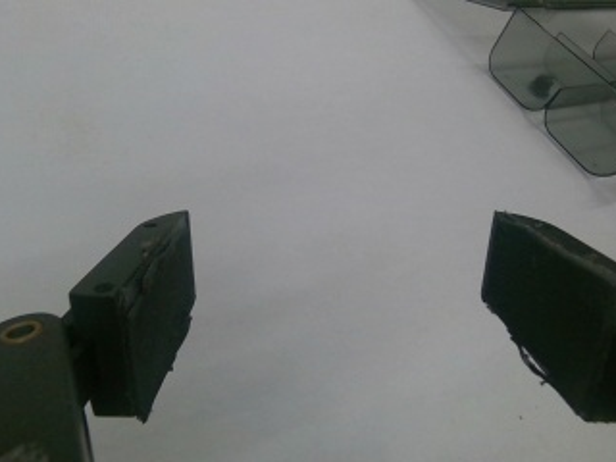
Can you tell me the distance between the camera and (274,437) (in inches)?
5.38

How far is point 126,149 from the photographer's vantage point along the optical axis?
19.3 cm

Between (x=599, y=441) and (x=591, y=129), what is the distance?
6.93 inches

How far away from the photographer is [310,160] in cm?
21.6

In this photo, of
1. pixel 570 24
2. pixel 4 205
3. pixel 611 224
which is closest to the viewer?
pixel 4 205

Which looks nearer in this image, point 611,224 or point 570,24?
point 611,224

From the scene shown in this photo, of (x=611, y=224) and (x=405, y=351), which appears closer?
(x=405, y=351)

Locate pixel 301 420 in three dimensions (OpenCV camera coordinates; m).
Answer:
(-0.002, 0.064, 0.142)

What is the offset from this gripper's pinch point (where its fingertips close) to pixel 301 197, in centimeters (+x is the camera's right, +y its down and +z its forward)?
(-1.0, -1.8, 8.8)

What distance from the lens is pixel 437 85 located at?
11.19 inches

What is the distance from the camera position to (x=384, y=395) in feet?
0.50

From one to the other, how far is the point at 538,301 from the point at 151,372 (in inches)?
2.96

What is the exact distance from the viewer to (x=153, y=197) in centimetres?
18.1

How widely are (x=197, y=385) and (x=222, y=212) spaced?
0.07m

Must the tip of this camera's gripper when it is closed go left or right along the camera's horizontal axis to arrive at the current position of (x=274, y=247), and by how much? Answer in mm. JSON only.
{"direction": "left", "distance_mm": 21}

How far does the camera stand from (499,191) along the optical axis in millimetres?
235

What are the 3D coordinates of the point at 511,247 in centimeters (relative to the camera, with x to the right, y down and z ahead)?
(4.4, 0.4, 9.2)

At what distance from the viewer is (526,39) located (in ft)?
0.89

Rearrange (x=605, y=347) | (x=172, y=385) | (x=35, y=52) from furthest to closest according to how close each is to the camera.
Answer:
(x=35, y=52)
(x=172, y=385)
(x=605, y=347)

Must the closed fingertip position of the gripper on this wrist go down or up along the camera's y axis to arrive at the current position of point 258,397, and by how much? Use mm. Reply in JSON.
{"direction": "down", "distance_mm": 55}

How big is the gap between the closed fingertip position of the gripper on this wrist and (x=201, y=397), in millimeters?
74

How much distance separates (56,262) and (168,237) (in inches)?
3.86

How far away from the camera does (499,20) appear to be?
0.37 meters

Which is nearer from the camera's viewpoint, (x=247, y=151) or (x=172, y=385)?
(x=172, y=385)

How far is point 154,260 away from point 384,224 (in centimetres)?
14.1

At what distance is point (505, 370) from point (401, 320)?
46mm

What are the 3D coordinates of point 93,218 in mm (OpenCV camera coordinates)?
(-88, -5, 168)
